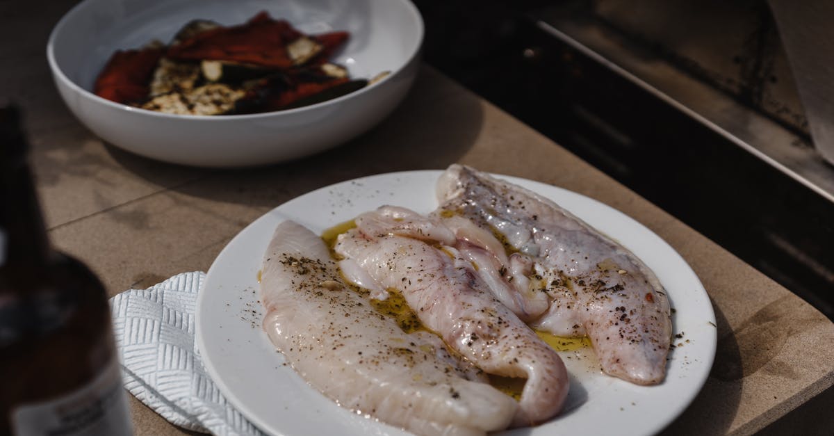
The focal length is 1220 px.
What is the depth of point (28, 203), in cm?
45.3
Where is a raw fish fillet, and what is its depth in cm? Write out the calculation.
Location: (455, 304)
Endpoints: (360, 215), (562, 402)
Span in the image = sqrt((562 - 360)**2 + (402 - 215)**2) = 275 px
Physical span ~ 13.7 cm
Distance = focal length * physical span / span in the image = 1220 * 13.7 / 275 = 60.8 cm
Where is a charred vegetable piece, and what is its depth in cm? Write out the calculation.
Location: (241, 44)
Endpoints: (169, 49), (301, 36)
Span in the image = sqrt((301 - 169)**2 + (49 - 36)**2) = 133 px
Physical span ~ 8.8 cm
Distance = focal length * physical span / span in the image = 1220 * 8.8 / 133 = 80.7 cm
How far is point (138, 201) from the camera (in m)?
0.73
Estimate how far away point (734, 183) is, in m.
0.81
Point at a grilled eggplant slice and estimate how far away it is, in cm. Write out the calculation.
Location: (197, 100)
Endpoints: (141, 106), (245, 94)
Span in the image = sqrt((245 - 141)**2 + (106 - 94)**2) = 105 px
Physical span ~ 6.4 cm
Distance = focal length * physical span / span in the image = 1220 * 6.4 / 105 = 74.4 cm
